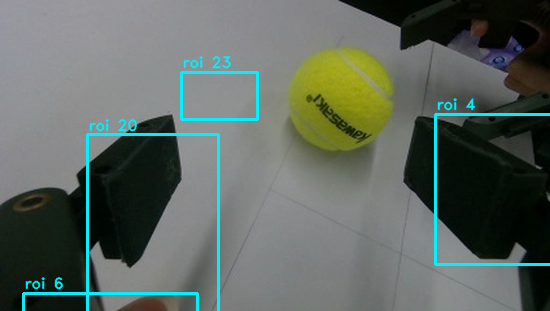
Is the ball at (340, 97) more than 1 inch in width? yes
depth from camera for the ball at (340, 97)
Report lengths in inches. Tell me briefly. Its depth is about 6.1 inches.
